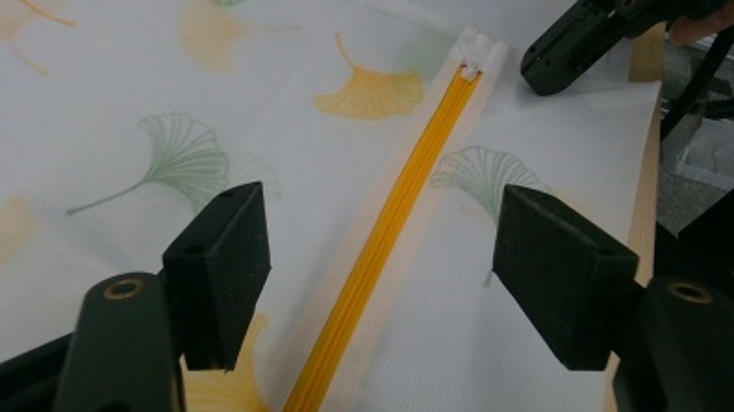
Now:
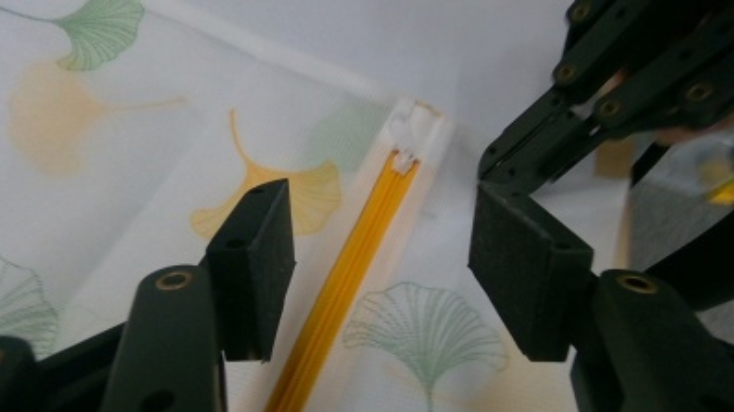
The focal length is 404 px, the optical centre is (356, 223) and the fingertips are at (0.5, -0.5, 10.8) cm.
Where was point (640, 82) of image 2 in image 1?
out of view
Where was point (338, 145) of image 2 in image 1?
[420, 59]
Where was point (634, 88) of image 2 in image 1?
out of view
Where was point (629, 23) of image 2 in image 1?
out of view
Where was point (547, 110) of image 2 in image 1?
[578, 10]
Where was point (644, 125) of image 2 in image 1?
[657, 17]
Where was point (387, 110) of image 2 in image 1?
[456, 37]
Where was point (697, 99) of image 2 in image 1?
out of view
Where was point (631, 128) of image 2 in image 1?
[646, 21]
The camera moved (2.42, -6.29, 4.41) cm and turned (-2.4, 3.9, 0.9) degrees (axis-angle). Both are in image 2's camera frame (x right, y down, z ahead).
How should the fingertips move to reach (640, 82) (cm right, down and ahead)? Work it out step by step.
Match in image 1: out of view, so can't triangulate
Estimated depth ~ 12.7 cm
Right of the camera = (x - centre x) * depth / focal length = (640 - 356) * 12.7 / 404 = 8.9 cm
Down from the camera = (y - centre y) * depth / focal length = (82 - 223) * 12.7 / 404 = -4.4 cm
From the fingertips = (right, down, depth) - fingertips = (8.9, -4.4, 12.7) - (0.5, -0.5, 10.8) = (8.4, -3.9, 1.9) cm
Is that point where the fingertips would close? no
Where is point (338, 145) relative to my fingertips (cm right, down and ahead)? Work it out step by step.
Match in image 1: (420, 59)
Lens distortion: small
Without the rotation = (420, 59) rotated by (2.4, -3.9, -0.9) degrees = (390, 40)
Parallax in y = 40 - 145 = -105 px
Pixels from centre = 40 - 223 = -183 px
Depth = (focal length * move down - pixels from centre * move ahead) / parallax = (404 * (-6.29) - (-183) * 4.41) / (-105) = (-2541.16 - (-807.03)) / (-105) = -1734.13 / (-105) = 16.5 cm
Right of the camera = (x - centre x) * depth / focal length = (338 - 356) * 16.5 / 404 = -0.7 cm
Down from the camera = (y - centre y) * depth / focal length = (145 - 223) * 16.5 / 404 = -3.2 cm
From the fingertips = (right, down, depth) - fingertips = (-0.7, -3.2, 16.5) - (0.5, -0.5, 10.8) = (-1.2, -2.7, 5.7) cm
Is that point where the fingertips would close? no
